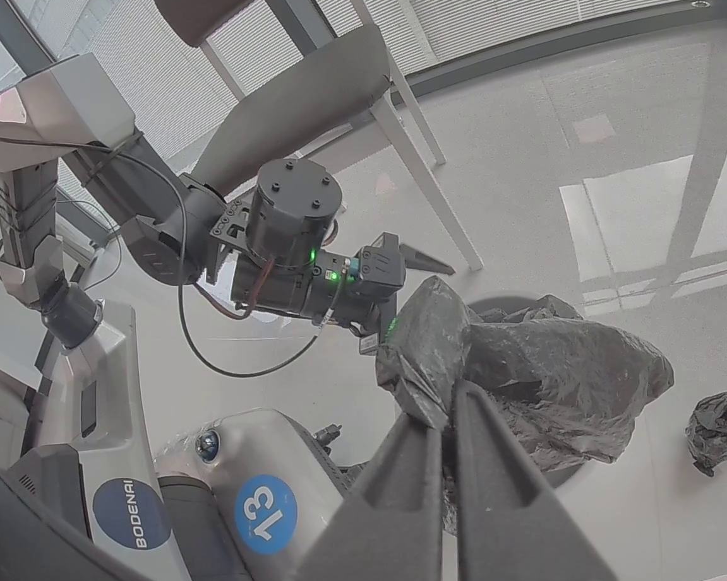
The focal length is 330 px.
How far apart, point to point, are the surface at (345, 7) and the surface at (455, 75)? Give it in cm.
47.3
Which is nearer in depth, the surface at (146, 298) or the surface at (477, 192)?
surface at (477, 192)
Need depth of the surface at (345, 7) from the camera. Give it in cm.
89.0
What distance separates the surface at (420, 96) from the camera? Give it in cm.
107.5
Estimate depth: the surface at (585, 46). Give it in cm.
72.6
